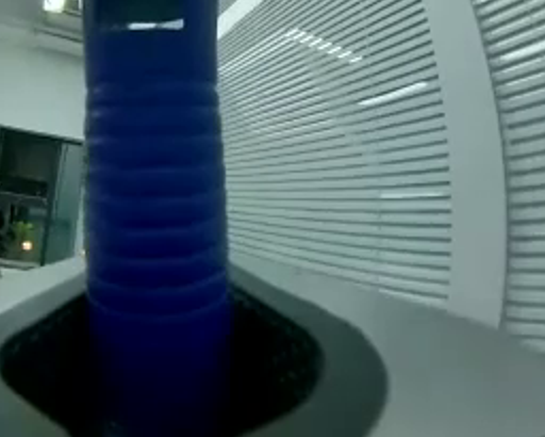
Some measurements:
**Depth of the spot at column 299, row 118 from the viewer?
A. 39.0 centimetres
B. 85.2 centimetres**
B.

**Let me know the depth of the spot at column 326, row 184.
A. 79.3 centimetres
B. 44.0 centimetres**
A.

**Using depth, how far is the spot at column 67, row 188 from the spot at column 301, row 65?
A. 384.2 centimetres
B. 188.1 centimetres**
A.

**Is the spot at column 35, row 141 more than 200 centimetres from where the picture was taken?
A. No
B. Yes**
B.

